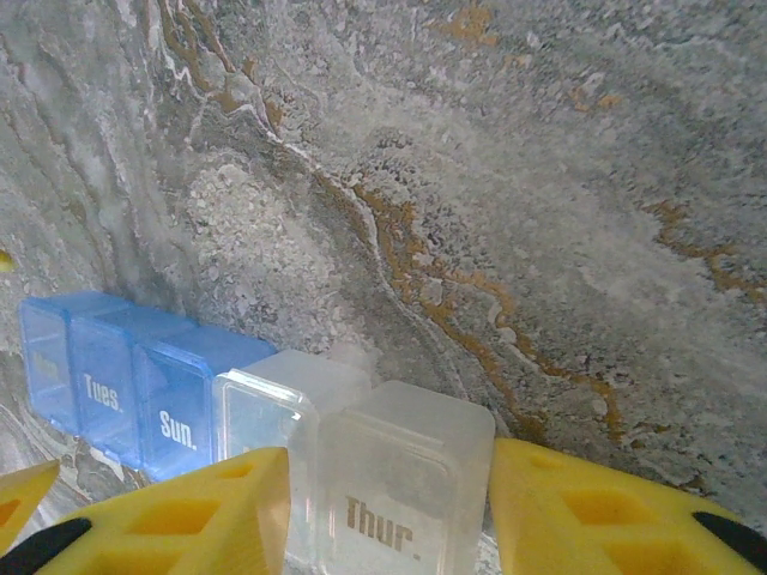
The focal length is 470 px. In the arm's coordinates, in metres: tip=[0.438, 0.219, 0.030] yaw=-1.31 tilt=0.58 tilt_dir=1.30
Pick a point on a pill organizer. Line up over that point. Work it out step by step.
Pill organizer: pixel (405, 454)
Spot straight below the gripper: (390, 465)
Gap right in the picture ≈ 0.007 m
Gap up in the picture ≈ 0.008 m
Picture right, in the arm's axes = (cos(yaw), sin(yaw)) = (cos(-1.31), sin(-1.31)) = (0.258, -0.966)
Picture up, in the arm's axes = (-sin(yaw), cos(yaw)) = (0.966, 0.258)
Move = gap right * picture right + gap up * picture up = 0.007 * (0.258, -0.966) + 0.008 * (0.966, 0.258) = (0.010, -0.005) m
Goal = tip + move = (0.438, 0.219) + (0.010, -0.005) = (0.448, 0.214) m
Length of the move = sqrt(0.010^2 + (-0.005)^2) = 0.011 m
Already lined up (within 0.02 m)? 0.011 < 0.02, so yes
